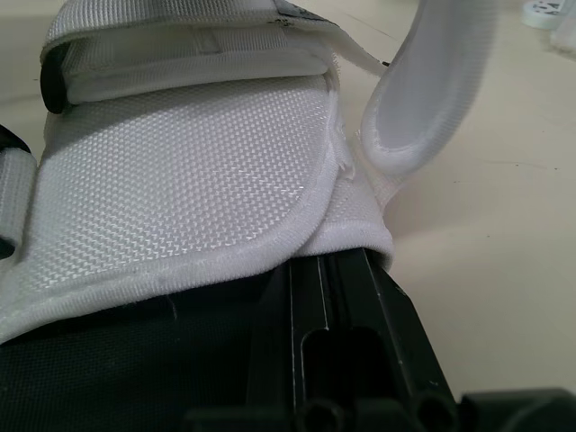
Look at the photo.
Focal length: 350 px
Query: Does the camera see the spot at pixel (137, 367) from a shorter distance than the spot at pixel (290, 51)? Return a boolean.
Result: True
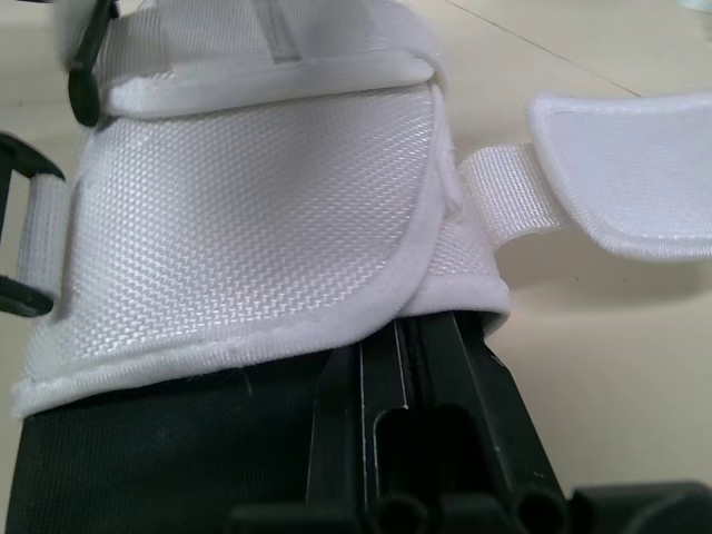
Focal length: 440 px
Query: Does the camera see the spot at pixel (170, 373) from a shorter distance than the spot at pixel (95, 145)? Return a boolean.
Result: True
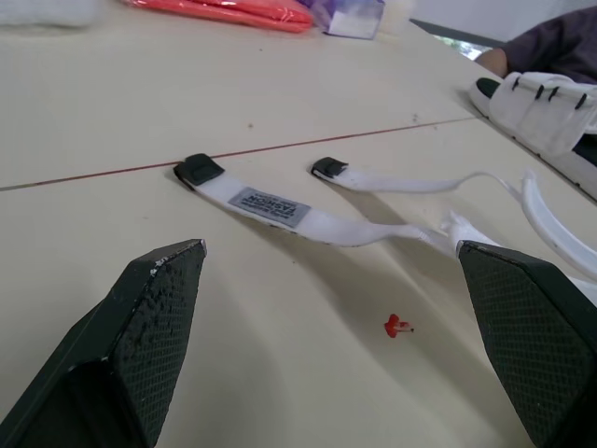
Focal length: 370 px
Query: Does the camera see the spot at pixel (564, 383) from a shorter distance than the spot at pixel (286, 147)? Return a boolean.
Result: True
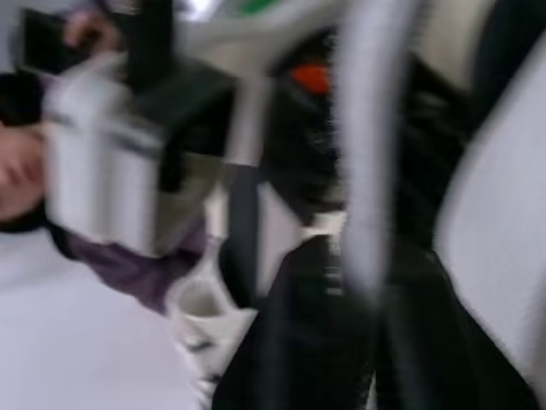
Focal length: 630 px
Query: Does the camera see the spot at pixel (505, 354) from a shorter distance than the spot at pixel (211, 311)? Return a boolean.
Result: True
